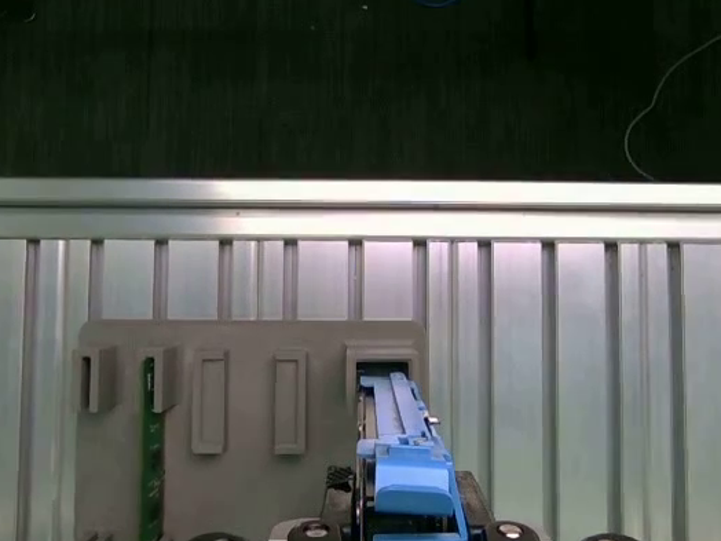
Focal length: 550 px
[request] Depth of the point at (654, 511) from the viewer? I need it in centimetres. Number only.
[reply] 33.2
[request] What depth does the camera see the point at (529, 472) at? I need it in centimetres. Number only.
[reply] 33.3
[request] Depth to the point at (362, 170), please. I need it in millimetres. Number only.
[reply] 1166
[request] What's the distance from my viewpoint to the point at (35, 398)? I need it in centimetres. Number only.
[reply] 33.1
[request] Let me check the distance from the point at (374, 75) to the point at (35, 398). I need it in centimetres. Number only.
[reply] 100.3
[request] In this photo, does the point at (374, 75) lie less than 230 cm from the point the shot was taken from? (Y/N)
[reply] Y
